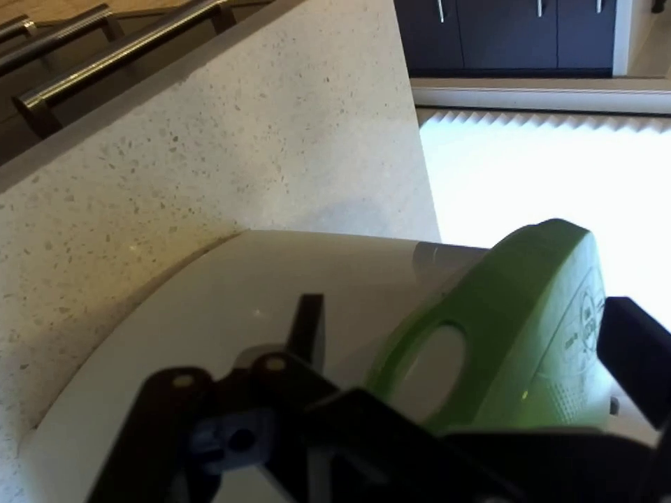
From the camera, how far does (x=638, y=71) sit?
4.686 ft

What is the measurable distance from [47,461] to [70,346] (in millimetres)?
55

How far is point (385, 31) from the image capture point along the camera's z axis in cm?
44.0

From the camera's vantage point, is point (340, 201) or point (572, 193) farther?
point (572, 193)

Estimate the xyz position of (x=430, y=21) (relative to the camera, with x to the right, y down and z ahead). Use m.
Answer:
(0.302, -0.734, 1.620)

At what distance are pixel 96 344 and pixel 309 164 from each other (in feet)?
0.639

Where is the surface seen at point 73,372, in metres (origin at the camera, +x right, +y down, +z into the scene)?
(-0.138, 0.064, 0.278)

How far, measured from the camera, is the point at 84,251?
0.270 m

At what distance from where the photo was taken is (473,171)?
145.1 centimetres

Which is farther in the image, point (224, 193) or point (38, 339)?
point (224, 193)

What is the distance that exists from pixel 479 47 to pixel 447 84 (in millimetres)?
155

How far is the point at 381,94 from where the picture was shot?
45.2 cm

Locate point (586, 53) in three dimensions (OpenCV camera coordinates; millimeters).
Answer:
(725, -574, 1447)

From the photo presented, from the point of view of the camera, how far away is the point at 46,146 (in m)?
0.268

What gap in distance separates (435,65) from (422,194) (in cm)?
131.8

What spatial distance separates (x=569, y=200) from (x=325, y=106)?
104.6cm

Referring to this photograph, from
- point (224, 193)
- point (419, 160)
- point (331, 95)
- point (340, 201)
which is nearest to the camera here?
point (224, 193)

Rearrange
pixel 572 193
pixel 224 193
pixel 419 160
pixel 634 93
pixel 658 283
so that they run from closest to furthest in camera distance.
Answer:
pixel 224 193, pixel 419 160, pixel 658 283, pixel 572 193, pixel 634 93

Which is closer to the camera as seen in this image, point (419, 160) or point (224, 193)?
point (224, 193)

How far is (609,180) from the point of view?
1.261 m

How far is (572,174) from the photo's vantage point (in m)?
1.321

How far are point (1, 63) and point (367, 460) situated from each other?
482 mm

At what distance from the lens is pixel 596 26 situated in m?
1.384
